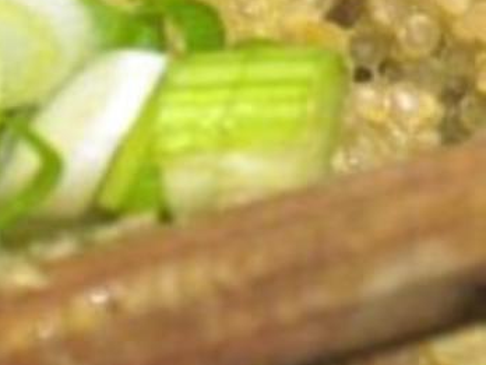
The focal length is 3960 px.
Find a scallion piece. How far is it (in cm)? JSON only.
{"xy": [236, 127], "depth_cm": 23.5}
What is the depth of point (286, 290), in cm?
21.6
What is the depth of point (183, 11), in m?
0.252
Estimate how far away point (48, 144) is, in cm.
22.9
